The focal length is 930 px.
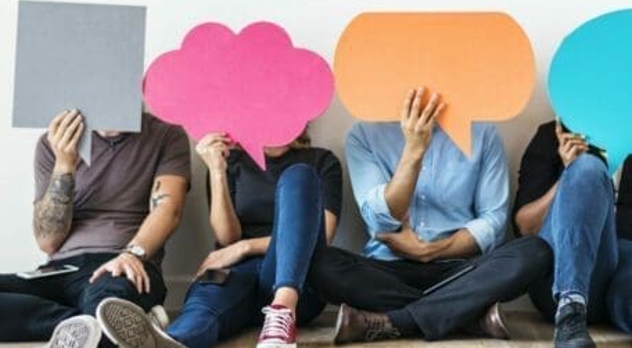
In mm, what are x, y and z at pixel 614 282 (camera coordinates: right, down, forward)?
(696, 252, 2138)

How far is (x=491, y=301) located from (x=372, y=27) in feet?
2.34

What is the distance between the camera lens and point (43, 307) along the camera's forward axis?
6.97ft

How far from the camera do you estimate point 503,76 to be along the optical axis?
222 centimetres

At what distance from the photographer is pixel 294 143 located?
7.97 feet

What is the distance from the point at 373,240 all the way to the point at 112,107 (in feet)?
2.36

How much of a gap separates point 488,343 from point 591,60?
0.74 metres

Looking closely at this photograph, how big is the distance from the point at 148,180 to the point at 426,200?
704 mm

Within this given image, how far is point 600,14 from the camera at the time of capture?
2525mm

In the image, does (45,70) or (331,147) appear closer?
(45,70)

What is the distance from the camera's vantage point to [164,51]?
2.60m

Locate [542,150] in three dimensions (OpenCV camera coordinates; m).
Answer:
(0.58, -0.06, 2.37)

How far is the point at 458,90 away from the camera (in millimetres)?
2201

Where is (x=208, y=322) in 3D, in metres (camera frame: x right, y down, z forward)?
(-0.23, 0.32, 2.03)

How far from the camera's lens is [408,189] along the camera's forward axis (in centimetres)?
220

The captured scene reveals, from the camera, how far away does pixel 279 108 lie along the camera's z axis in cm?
225

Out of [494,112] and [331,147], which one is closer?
[494,112]

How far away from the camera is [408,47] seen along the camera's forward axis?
223cm

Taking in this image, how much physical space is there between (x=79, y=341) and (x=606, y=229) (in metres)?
1.17

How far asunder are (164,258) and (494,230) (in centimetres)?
94
